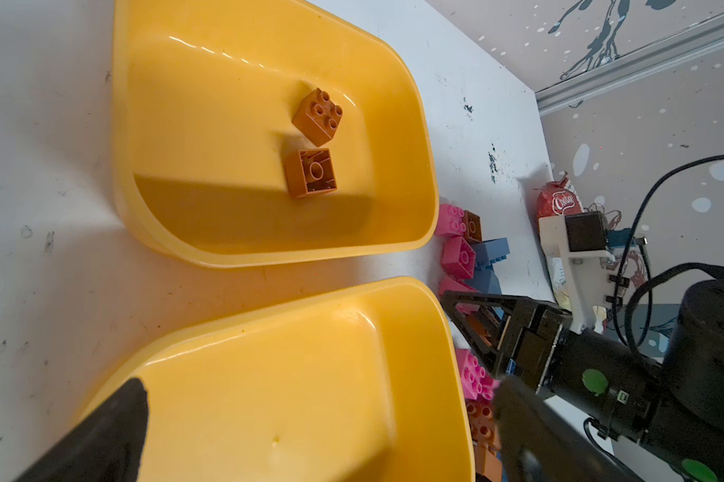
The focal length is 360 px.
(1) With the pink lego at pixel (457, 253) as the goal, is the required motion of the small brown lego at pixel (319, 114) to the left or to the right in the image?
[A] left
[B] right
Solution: B
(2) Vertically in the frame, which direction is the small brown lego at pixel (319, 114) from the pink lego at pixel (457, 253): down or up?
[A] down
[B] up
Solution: B
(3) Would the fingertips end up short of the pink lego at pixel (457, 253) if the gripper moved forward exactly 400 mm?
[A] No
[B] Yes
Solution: A
